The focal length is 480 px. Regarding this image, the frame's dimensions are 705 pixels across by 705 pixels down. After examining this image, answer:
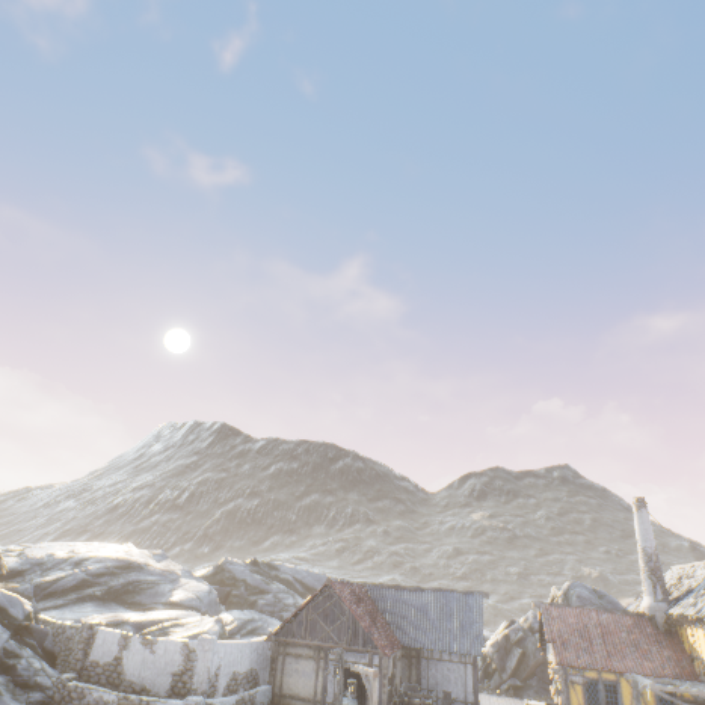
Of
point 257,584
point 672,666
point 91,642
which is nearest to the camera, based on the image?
point 91,642

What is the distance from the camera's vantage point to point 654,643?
26.4 m

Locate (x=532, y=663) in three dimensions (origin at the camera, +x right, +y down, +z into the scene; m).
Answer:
(12.06, 21.37, 33.09)

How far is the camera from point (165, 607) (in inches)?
1234

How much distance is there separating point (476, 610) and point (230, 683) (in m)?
14.5

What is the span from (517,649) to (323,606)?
18.3 metres

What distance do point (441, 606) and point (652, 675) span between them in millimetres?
10635

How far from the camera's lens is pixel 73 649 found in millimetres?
21488

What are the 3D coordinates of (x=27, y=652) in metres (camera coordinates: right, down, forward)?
(-14.63, 13.62, 20.64)

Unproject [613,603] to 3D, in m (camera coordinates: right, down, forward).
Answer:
(18.66, 18.32, 35.51)

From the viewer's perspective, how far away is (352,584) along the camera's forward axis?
1097 inches

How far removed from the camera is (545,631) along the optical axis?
27341 mm

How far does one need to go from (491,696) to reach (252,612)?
1751 cm

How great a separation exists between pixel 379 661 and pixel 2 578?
2415 cm

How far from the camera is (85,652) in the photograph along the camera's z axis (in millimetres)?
20991

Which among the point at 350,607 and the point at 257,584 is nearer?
the point at 350,607

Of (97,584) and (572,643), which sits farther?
(97,584)

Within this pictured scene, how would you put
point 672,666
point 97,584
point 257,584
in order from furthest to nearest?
point 257,584 > point 97,584 > point 672,666

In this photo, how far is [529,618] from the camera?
3639 cm

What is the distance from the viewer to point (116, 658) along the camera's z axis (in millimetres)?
20715

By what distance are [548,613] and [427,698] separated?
29.2 feet

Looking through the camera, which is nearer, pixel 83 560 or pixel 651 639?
pixel 651 639

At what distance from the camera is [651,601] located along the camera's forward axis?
91.1ft
